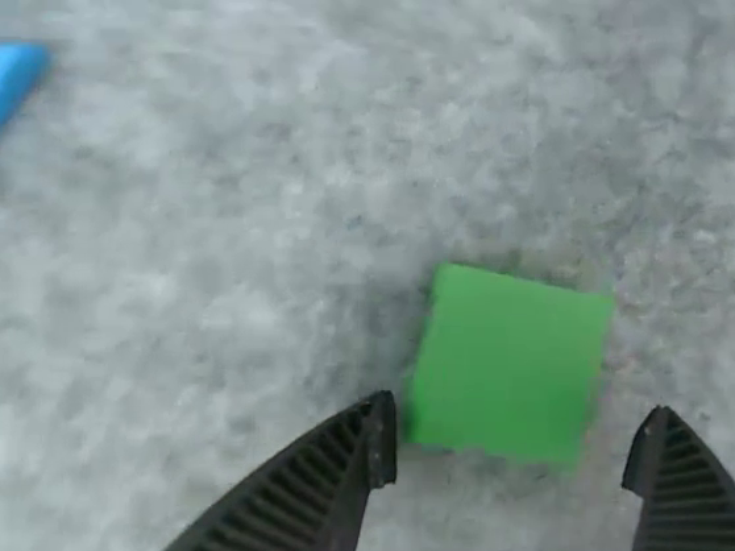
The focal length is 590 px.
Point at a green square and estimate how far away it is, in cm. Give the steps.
Location: (507, 365)
Opposite edges: (420, 350), (595, 385)
Apparent size = √((595 - 420)² + (385 - 350)²) = 178 px
True size ≈ 3.8 cm
Depth = focal length × true size / apparent size = 590 × 3.8 / 178 = 12.6 cm
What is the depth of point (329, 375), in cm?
12.4
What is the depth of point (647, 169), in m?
0.129
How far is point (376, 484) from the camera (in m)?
0.114
